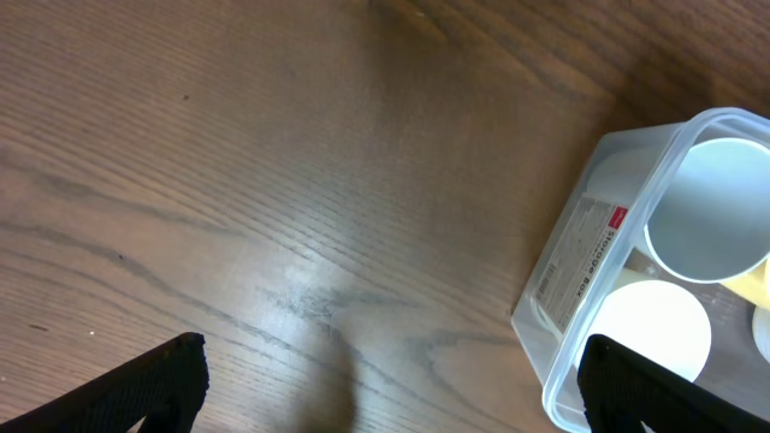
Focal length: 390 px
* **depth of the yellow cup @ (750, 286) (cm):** 22.1
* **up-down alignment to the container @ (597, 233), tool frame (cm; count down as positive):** +3.5
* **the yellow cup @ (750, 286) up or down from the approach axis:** down
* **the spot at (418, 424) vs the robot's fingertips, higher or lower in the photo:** lower
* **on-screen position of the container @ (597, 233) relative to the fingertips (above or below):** above
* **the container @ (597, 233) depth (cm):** 22.4
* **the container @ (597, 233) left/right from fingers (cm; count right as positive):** +12.1
